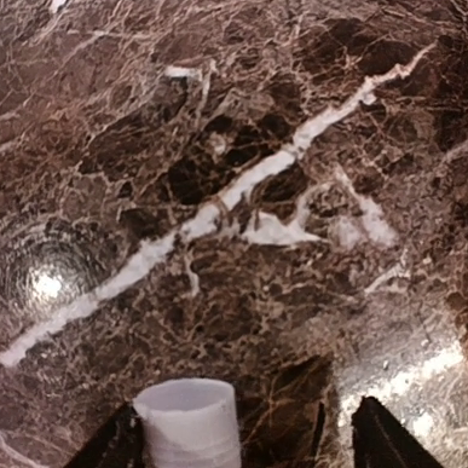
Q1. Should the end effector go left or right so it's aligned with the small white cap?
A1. left

